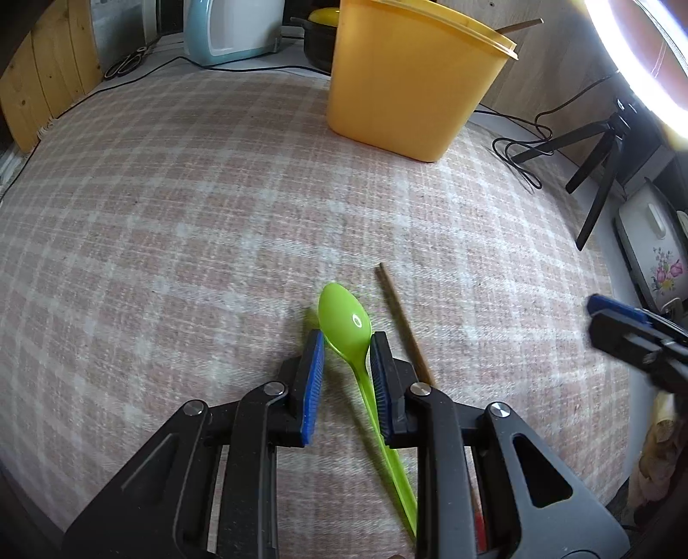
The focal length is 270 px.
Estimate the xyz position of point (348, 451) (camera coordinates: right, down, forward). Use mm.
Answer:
(1, 90, 111)

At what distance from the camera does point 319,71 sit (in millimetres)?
287

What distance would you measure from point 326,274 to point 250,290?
0.145ft

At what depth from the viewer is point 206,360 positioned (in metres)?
0.118

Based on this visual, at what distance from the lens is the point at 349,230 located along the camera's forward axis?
0.171m

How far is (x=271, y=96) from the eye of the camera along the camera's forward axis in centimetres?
23.5

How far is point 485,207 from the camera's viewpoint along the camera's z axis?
0.705ft

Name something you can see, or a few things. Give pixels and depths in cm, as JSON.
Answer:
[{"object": "green plastic spoon", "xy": [349, 329], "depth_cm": 12.3}, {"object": "pink plaid cloth", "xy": [180, 224], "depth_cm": 14.8}, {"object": "wooden chopstick", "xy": [402, 320], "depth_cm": 14.9}, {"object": "yellow utensil bin", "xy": [404, 86], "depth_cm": 15.8}]

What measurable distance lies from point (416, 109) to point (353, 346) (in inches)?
7.01

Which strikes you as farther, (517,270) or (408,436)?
(517,270)

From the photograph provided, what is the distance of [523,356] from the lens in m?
0.154

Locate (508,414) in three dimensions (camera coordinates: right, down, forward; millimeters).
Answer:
(50, 43, 61)

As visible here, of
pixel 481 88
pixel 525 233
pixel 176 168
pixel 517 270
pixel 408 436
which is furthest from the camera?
pixel 525 233

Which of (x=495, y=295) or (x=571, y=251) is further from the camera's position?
(x=571, y=251)

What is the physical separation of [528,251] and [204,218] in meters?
0.266

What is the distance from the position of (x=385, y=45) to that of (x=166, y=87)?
298 mm

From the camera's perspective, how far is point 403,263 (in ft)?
0.553

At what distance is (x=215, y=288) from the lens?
0.136 m
